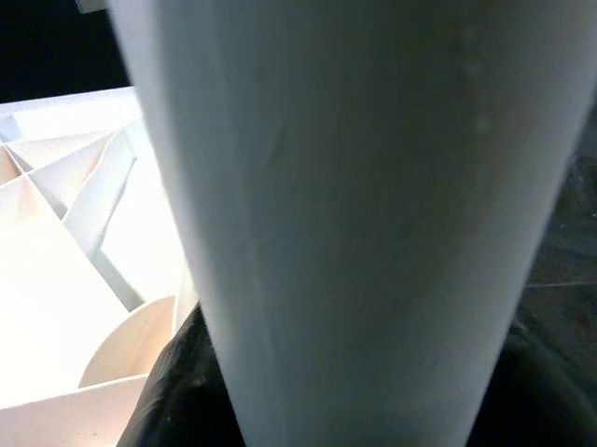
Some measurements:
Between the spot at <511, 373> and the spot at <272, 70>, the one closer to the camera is the spot at <272, 70>.
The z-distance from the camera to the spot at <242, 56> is 4.1 centimeters.
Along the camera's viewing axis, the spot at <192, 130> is 4.8 centimeters out.
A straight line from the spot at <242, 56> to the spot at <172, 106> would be 1.3 centimeters long.
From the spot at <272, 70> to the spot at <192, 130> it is 1.4 centimeters.
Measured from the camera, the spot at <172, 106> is 4.9 centimeters away.
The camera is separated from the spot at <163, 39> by 4.6 centimeters.
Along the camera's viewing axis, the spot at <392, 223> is 4.7 centimeters out.
